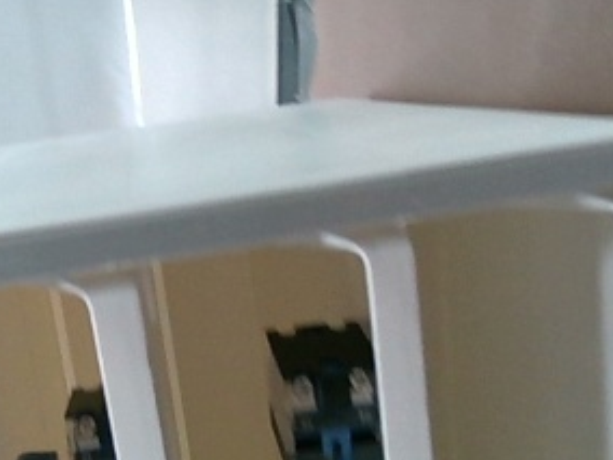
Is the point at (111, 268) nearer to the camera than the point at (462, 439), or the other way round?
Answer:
the point at (111, 268)
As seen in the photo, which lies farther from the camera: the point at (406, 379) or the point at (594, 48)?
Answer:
the point at (594, 48)
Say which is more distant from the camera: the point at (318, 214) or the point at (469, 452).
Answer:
the point at (469, 452)
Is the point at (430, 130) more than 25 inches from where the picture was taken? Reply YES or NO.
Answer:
NO
